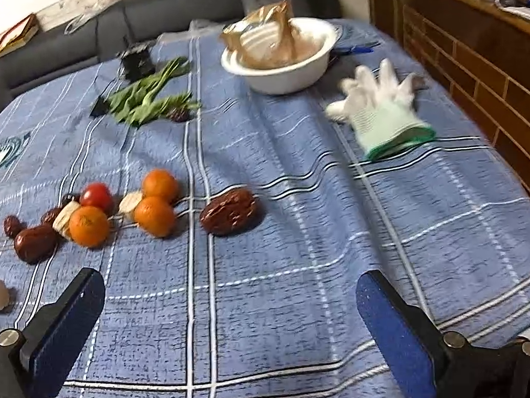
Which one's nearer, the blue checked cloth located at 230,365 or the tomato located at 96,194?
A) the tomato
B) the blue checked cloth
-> B)
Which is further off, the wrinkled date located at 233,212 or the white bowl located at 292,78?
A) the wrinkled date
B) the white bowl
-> B)
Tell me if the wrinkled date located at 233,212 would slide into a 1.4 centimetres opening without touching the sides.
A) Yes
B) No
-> B)
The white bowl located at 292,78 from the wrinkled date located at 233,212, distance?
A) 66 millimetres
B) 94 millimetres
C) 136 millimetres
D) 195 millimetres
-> D)
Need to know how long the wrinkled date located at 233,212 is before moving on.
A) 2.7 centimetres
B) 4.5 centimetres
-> B)
